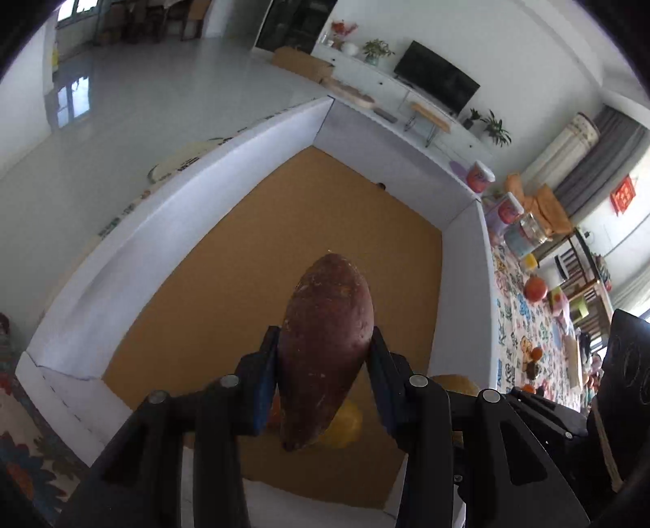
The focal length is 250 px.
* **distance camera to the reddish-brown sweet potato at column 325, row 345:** 9 cm
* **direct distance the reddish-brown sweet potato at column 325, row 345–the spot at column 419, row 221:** 37 cm
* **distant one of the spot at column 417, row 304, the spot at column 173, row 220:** the spot at column 417, row 304
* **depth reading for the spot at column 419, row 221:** 40 cm
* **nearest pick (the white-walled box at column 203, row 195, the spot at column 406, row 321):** the white-walled box at column 203, row 195
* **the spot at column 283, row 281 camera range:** 25 cm
